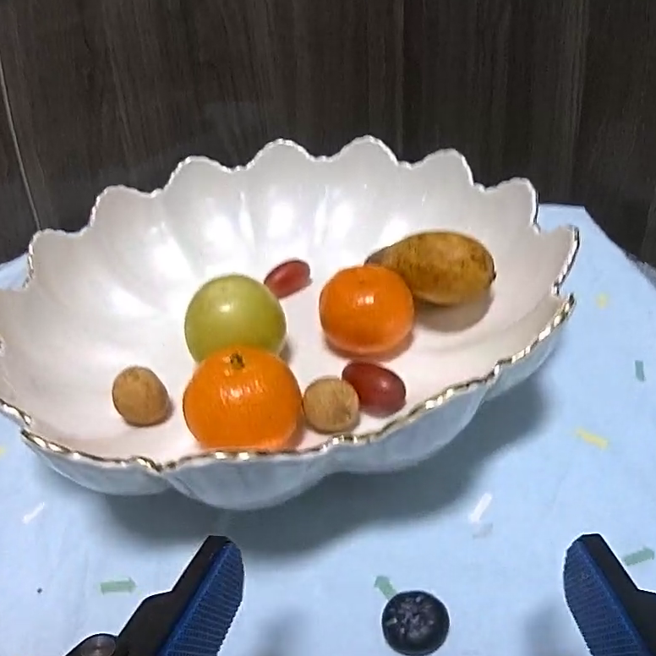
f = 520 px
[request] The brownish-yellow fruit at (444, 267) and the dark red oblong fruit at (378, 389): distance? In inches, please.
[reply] 2.7
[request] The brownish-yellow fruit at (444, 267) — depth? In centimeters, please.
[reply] 23.6
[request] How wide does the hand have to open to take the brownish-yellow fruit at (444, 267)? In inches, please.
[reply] 1.4
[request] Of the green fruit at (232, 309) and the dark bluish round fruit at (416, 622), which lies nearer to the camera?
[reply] dark bluish round fruit
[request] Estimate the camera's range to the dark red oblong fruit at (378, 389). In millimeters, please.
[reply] 214
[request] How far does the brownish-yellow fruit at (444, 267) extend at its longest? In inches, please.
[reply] 2.0
